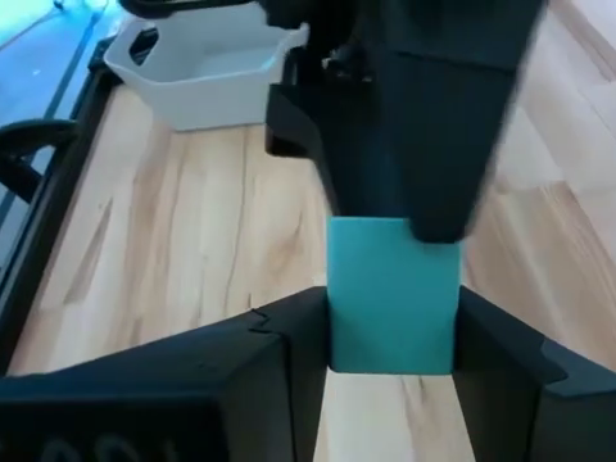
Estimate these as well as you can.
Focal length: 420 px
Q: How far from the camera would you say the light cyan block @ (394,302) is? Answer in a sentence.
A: The depth is 9.2 centimetres.
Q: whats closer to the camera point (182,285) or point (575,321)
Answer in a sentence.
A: Point (575,321) sits closer.
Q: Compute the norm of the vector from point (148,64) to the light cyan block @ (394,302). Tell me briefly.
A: Around 40.2 centimetres, point to point.
